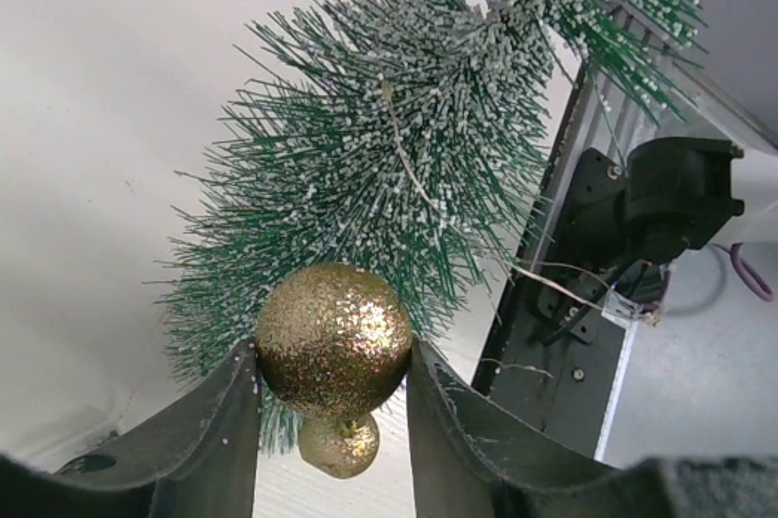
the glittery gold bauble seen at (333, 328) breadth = 3.6 centimetres
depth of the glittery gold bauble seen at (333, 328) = 12.7 centimetres
